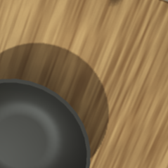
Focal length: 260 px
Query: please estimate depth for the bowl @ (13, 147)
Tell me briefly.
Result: 235mm, roughly.
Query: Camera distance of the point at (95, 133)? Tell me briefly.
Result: Somewhere near 241mm.
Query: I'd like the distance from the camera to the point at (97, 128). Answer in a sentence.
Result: It's 240mm away.
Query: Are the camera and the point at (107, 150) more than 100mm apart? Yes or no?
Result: yes
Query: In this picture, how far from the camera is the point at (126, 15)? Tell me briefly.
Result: Around 225mm.
